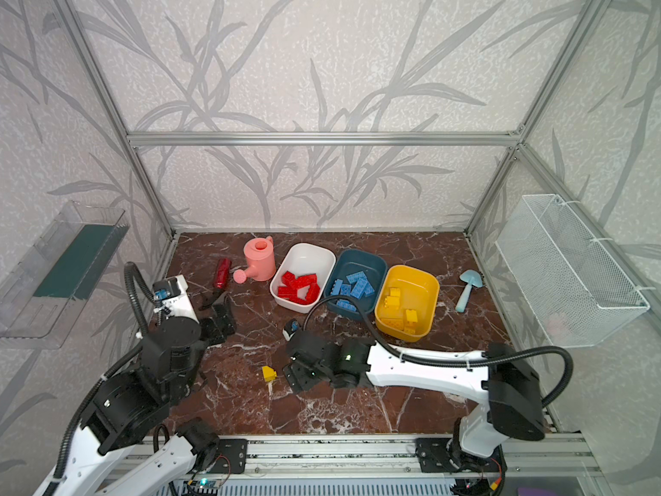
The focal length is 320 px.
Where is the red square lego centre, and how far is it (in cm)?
(288, 278), 104.0 cm
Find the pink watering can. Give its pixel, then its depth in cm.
(259, 251), 101.2 cm
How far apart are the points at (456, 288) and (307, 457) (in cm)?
69.7
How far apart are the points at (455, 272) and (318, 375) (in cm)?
71.1
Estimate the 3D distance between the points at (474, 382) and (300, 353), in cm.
28.5
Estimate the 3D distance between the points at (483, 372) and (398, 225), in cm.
88.4
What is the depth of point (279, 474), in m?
0.73
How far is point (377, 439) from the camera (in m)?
0.78
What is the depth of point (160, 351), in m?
0.40
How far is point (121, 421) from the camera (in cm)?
39.5
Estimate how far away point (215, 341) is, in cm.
55.9
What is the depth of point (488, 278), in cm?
114.7
